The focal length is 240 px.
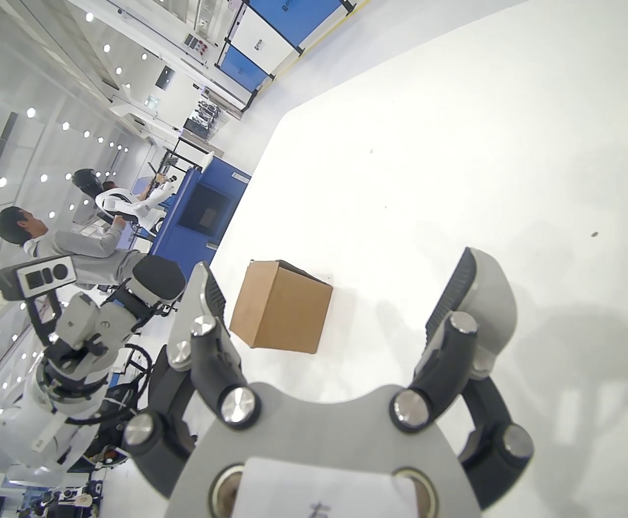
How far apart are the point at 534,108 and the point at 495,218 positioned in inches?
4.03

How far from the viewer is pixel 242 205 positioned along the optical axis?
0.707 metres

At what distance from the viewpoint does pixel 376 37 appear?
6.850 feet

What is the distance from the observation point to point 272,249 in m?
0.441

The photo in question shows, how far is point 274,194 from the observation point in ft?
1.768

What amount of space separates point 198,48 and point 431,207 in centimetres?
601.9

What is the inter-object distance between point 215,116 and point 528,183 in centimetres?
589.3

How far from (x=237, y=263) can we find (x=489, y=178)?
49.9 cm

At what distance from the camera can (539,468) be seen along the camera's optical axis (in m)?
0.116

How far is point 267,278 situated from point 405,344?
14.3 centimetres

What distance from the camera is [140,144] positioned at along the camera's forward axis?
4.916 meters

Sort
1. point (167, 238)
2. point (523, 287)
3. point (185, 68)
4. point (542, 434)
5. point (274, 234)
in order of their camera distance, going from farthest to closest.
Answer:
point (185, 68), point (167, 238), point (274, 234), point (523, 287), point (542, 434)

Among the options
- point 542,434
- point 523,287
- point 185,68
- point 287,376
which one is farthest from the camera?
point 185,68

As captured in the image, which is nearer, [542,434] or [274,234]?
[542,434]

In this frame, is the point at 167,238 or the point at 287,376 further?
the point at 167,238

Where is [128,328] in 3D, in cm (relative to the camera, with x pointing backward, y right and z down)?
(-23.6, -21.5, 9.0)

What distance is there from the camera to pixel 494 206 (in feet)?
0.615

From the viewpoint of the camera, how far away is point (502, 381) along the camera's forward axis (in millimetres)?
145

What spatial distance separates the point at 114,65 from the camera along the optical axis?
13.529ft

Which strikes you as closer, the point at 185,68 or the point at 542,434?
the point at 542,434

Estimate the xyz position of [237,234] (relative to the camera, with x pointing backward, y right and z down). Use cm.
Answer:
(-62.8, -23.8, -3.2)

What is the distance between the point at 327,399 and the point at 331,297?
10.5 cm

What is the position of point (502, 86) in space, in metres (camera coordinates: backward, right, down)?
(-0.219, 0.168, -0.153)
